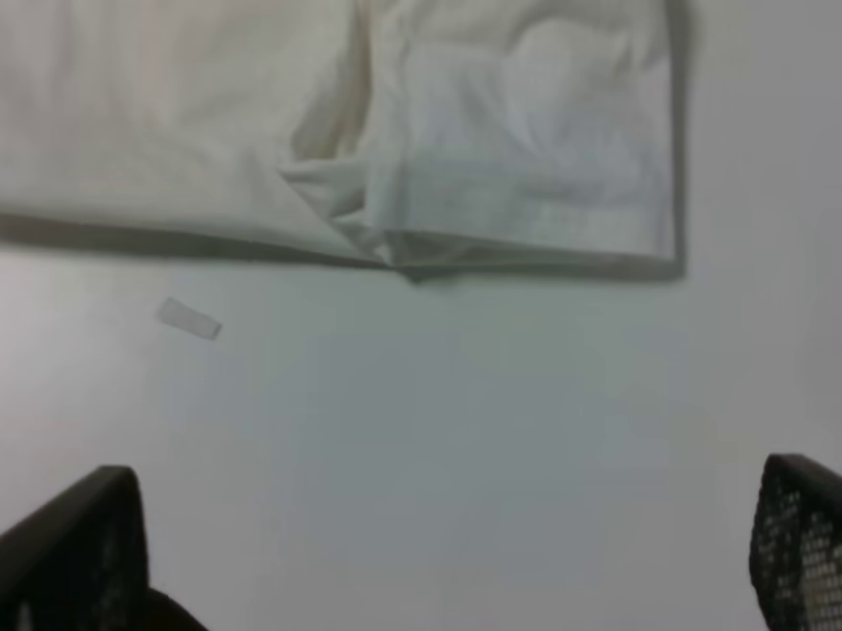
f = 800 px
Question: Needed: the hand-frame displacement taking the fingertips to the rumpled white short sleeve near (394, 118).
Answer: To get to the rumpled white short sleeve near (394, 118): 0.8cm to the left, 1.6cm up and 26.9cm forward.

